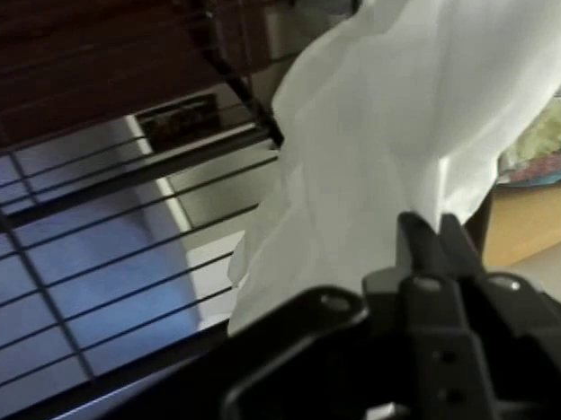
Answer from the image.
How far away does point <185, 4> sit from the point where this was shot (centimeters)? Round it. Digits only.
62
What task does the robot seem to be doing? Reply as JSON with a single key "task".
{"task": "handling a thin white sheet next to a wire rack"}
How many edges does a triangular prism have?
9 edges
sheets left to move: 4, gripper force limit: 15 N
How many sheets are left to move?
There are 4 sheets left to move.
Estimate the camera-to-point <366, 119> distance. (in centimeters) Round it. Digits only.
17
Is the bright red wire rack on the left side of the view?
There's a wire rack on the left, but it's dark, close to black, not red.
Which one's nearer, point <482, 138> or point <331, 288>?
point <331, 288>
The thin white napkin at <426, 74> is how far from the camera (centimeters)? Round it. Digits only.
16
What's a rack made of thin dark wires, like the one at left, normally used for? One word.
Storage
